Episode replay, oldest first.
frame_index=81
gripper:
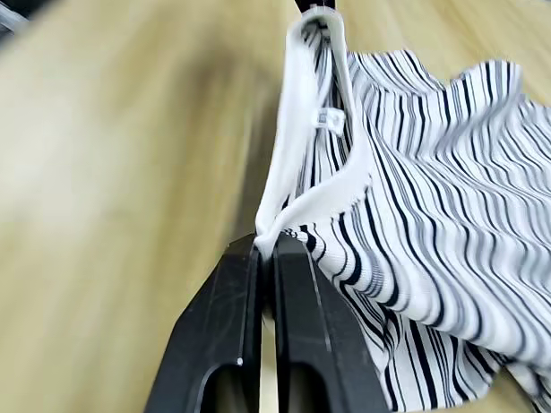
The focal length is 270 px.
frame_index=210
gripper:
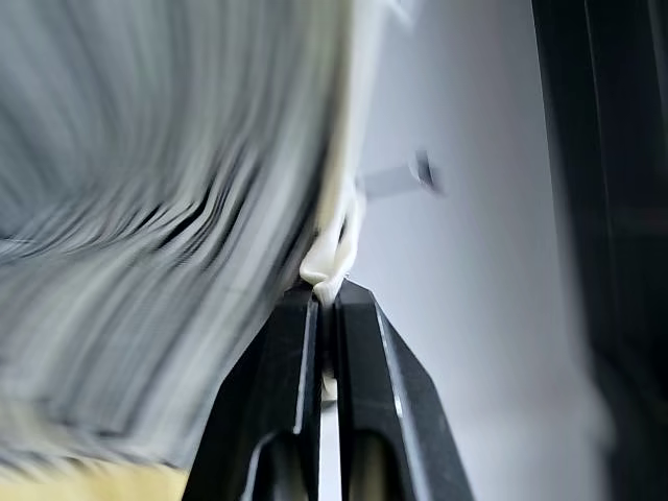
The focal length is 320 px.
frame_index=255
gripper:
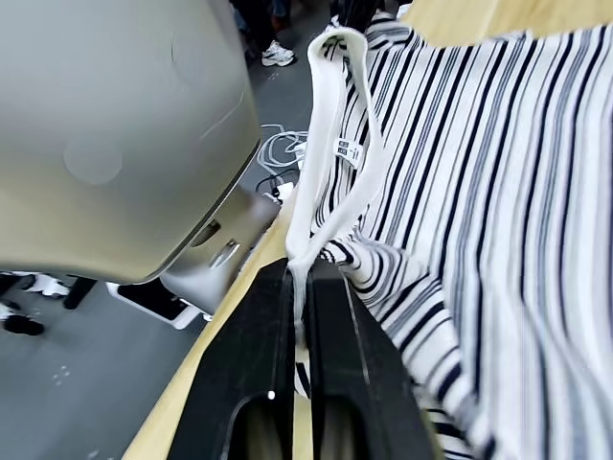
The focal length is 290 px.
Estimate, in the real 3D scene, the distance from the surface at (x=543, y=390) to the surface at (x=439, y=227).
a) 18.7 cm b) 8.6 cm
b) 8.6 cm
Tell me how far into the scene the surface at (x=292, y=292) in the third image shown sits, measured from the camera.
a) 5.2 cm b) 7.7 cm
b) 7.7 cm
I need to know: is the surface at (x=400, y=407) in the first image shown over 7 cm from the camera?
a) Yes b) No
a) Yes
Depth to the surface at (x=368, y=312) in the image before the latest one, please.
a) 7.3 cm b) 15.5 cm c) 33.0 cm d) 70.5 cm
a) 7.3 cm
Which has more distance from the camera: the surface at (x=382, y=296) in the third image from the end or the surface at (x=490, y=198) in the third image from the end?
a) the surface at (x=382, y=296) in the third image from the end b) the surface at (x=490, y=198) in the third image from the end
b) the surface at (x=490, y=198) in the third image from the end
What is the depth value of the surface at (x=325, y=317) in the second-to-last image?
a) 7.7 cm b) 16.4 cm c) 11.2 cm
a) 7.7 cm
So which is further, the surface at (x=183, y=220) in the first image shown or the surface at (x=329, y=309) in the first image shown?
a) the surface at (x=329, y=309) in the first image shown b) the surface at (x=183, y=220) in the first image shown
b) the surface at (x=183, y=220) in the first image shown
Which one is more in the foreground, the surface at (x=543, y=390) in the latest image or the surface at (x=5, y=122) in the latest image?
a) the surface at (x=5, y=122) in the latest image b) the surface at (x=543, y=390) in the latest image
a) the surface at (x=5, y=122) in the latest image
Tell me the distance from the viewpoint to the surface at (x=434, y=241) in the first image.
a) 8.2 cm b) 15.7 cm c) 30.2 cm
b) 15.7 cm
